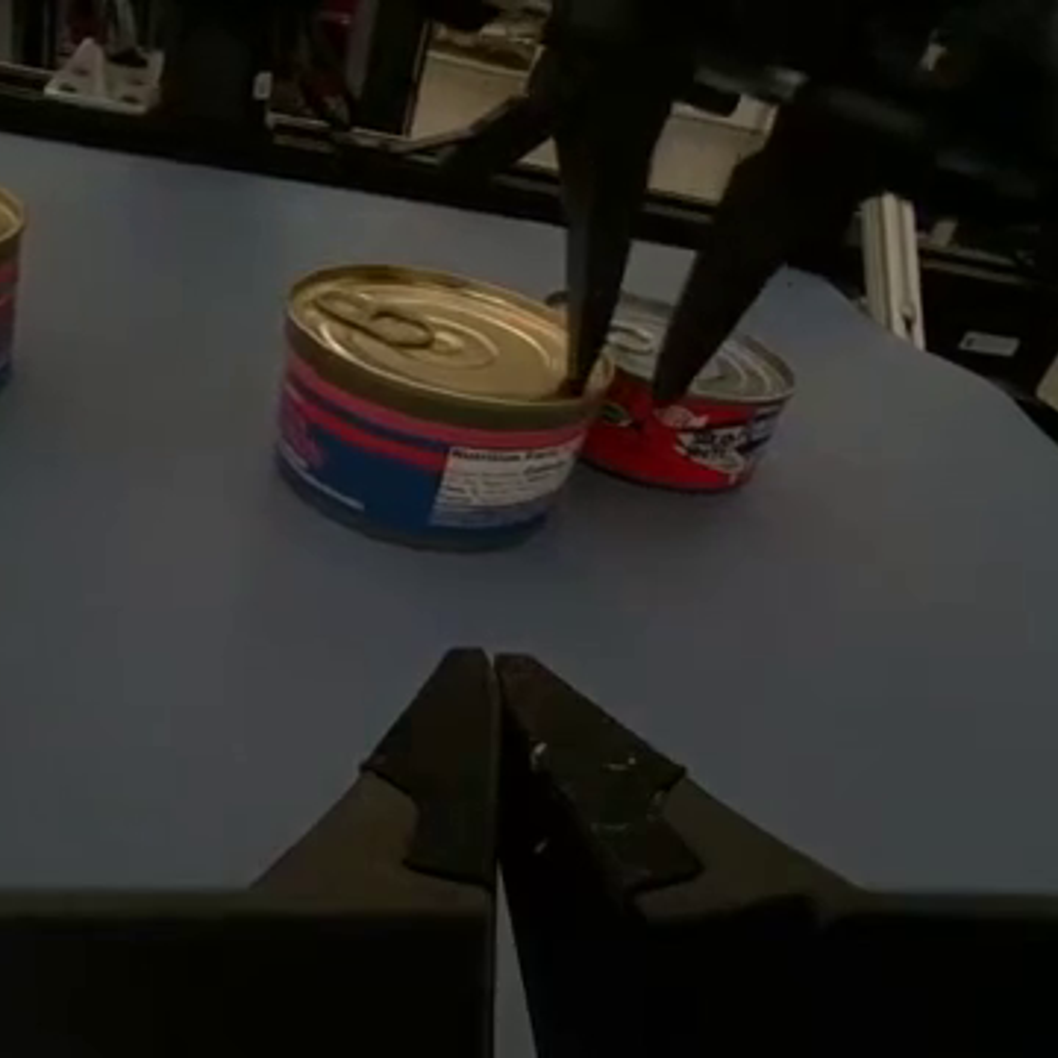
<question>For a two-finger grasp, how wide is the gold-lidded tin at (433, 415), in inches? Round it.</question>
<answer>3 inches</answer>
